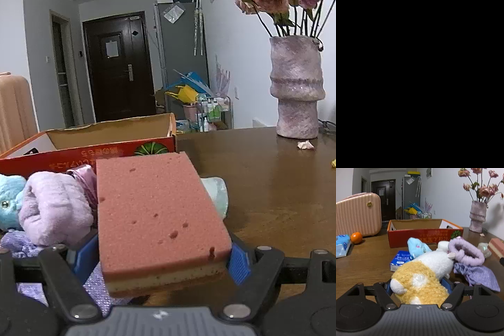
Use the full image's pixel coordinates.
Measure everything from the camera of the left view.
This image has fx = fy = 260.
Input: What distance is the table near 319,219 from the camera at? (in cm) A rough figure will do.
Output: 27 centimeters
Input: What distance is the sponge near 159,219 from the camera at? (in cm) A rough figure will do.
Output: 13 centimeters
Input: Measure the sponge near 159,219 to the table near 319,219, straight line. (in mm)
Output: 231 millimeters
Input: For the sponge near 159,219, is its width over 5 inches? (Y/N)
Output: N
